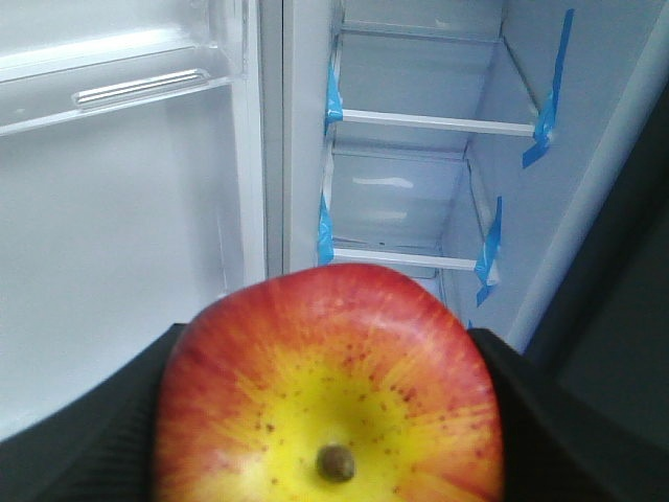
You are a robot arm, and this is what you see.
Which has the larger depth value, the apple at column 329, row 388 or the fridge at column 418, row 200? The fridge.
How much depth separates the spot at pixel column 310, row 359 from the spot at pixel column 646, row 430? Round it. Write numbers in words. Fifty-nine centimetres.
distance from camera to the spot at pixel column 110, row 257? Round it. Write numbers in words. Forty-six centimetres.
